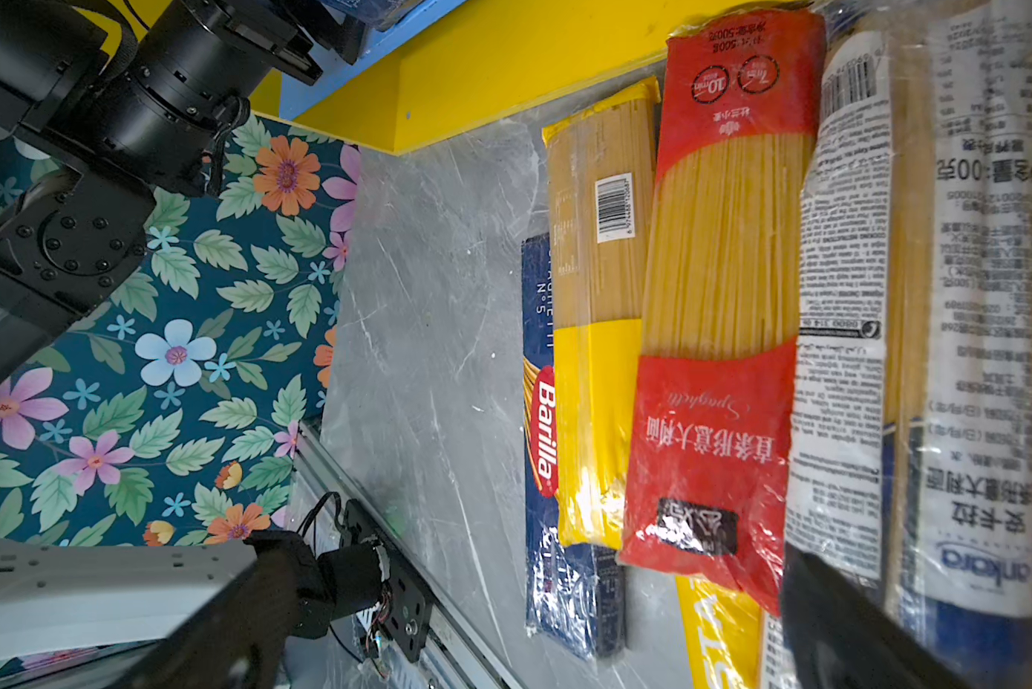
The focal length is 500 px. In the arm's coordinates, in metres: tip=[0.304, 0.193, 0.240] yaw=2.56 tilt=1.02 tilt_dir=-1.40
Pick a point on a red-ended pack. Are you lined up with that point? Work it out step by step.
Red-ended pack: at (705, 492)
Spot straight below the gripper: (826, 485)
Gap right in the image ≈ -0.053 m
Gap up in the image ≈ -0.009 m
Image right, in the arm's axes = (cos(yaw), sin(yaw)) = (cos(2.56), sin(2.56)) = (-0.836, 0.549)
Image up, in the arm's axes = (-sin(yaw), cos(yaw)) = (-0.549, -0.836)
Move = gap right × image right + gap up × image up = -0.053 × (-0.836, 0.549) + (-0.009) × (-0.549, -0.836) = (0.049, -0.022) m
Goal = tip + move = (0.304, 0.193) + (0.049, -0.022) = (0.353, 0.171) m
Distance to move = √(0.049² + (-0.022)²) = 0.054 m
Lined up (within 0.02 m)? 0.054 ≥ 0.02, so no
